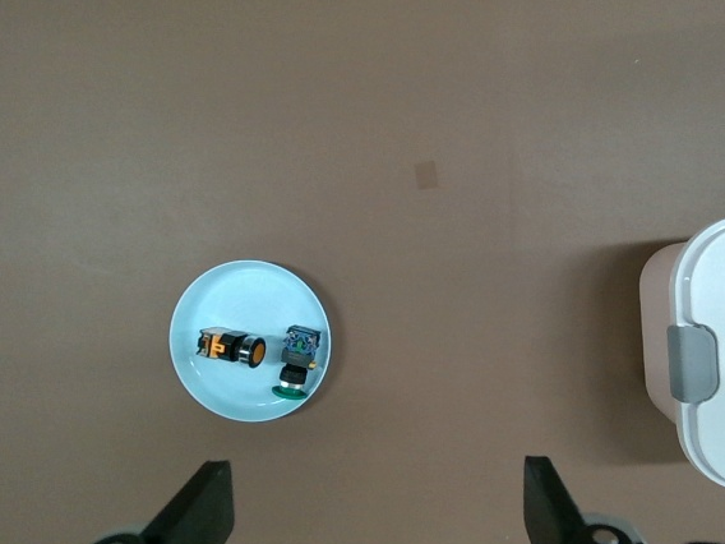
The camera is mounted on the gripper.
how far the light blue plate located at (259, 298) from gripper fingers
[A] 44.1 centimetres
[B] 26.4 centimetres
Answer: A
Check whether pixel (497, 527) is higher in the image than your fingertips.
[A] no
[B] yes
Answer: A
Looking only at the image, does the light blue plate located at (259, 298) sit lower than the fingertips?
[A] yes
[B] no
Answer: B
